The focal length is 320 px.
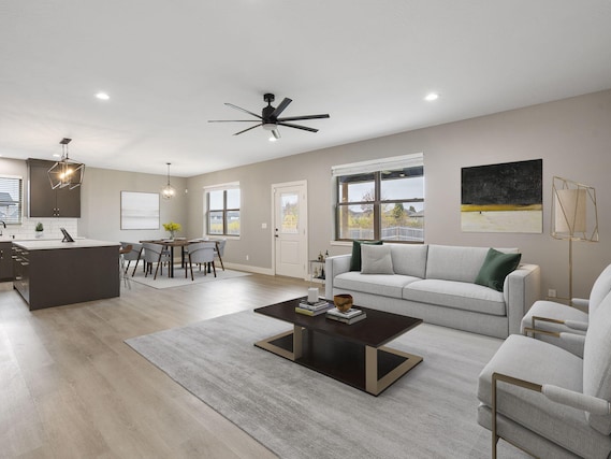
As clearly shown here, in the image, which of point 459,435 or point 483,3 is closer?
point 459,435

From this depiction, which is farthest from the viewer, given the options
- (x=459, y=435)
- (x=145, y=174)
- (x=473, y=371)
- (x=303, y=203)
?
(x=145, y=174)

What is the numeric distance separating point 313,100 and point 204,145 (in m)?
2.89

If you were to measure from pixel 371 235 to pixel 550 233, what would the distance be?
2534mm

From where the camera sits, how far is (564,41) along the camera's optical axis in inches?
108

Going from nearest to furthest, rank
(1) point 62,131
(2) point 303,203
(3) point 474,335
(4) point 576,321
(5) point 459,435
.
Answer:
(5) point 459,435, (4) point 576,321, (3) point 474,335, (1) point 62,131, (2) point 303,203

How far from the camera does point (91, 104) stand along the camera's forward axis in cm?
382

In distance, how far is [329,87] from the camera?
3.54 metres

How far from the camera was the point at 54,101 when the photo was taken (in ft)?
12.1

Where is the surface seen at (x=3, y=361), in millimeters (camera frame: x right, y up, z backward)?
(-2573, -1125, -2624)

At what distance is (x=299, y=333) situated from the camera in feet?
9.18

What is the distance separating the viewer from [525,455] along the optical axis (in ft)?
5.51

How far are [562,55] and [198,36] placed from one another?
3172mm

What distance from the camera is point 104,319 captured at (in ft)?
12.5

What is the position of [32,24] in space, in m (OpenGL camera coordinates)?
(-2.02, 1.52, -2.29)

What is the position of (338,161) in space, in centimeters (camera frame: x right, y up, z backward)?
(61, 127, -609)

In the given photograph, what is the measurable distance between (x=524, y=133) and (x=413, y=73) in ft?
6.57

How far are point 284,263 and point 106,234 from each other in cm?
485

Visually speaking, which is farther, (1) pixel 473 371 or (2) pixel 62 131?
(2) pixel 62 131

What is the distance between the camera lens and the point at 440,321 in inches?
144

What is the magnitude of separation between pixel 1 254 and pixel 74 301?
10.00ft

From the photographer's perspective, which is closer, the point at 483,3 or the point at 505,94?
the point at 483,3

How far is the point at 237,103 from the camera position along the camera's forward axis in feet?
12.9
